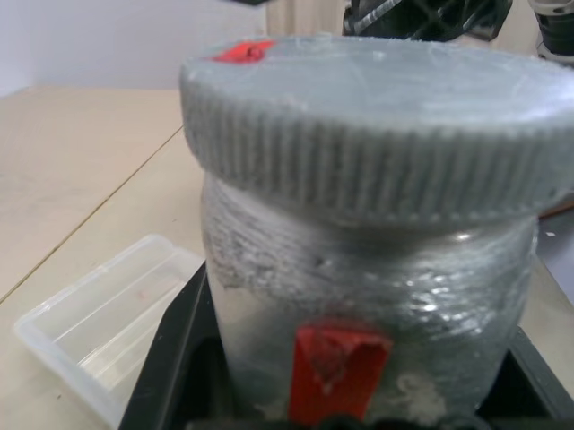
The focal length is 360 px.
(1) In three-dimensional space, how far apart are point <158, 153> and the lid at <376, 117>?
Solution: 41.7 cm
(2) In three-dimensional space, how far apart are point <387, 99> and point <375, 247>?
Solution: 2.2 cm
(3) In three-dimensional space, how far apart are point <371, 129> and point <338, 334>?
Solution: 3.2 cm
